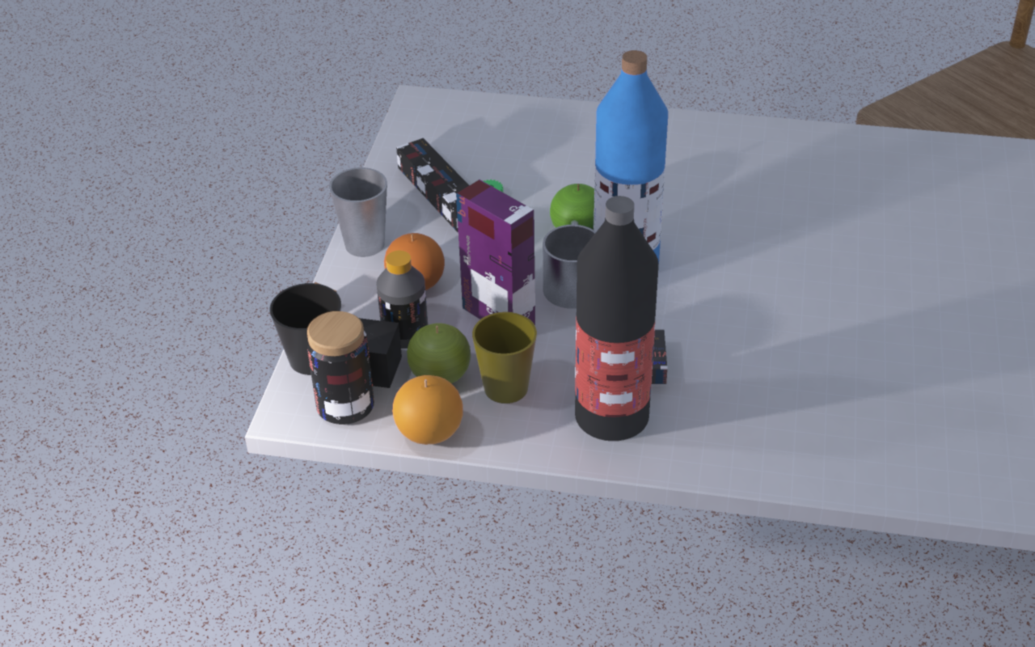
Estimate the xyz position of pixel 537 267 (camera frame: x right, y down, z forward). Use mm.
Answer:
(26, -74, 1942)

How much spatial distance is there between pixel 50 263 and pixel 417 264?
1.369 m

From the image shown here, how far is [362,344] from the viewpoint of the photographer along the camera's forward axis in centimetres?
167.4

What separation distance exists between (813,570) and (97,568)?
1.153m

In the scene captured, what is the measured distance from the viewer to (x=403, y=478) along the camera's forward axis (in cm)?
251.0

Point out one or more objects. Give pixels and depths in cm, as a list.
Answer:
- box (432, 177): 203.0 cm

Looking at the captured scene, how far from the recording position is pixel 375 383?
1.776 meters

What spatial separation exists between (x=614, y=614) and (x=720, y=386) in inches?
25.62

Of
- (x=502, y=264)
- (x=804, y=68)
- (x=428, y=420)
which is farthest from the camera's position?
(x=804, y=68)

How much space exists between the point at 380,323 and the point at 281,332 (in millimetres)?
119

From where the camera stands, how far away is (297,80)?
3447 mm

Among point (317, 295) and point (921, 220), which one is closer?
point (317, 295)

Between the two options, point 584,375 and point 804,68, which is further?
point 804,68

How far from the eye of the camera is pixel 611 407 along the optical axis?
1.668 m

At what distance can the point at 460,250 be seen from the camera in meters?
1.816

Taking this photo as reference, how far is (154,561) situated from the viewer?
7.820ft

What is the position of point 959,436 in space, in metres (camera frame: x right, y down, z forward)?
(0.512, 0.131, 1.702)

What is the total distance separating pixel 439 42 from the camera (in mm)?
3563
